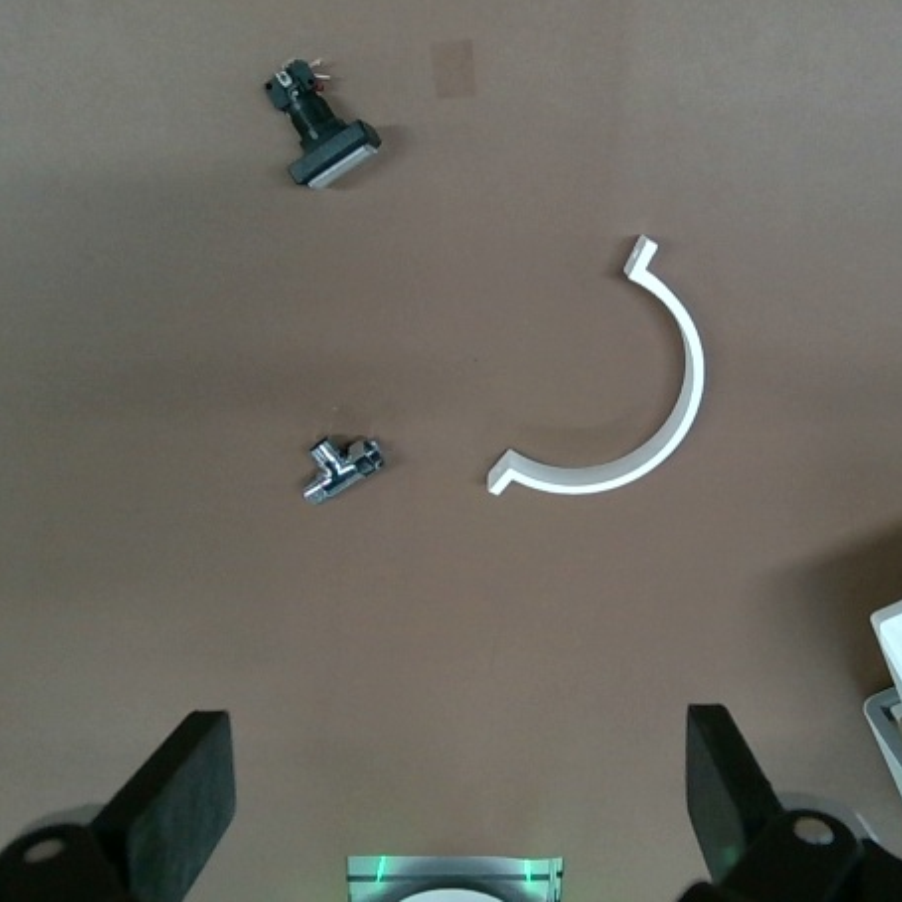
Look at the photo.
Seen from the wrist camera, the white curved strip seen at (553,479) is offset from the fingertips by 37 mm to the right.
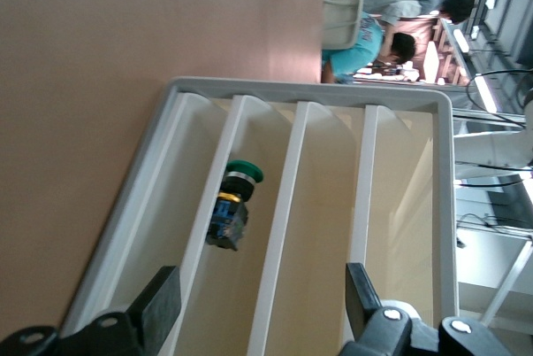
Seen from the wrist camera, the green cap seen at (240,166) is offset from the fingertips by 33 mm to the left.
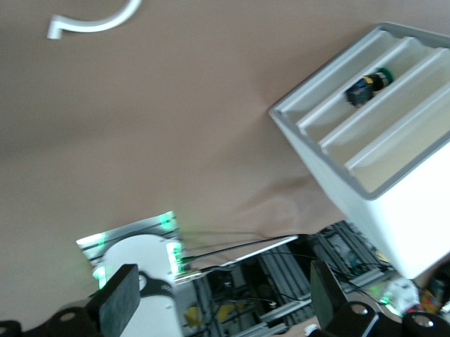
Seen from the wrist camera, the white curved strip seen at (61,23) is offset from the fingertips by 223 mm to the left.
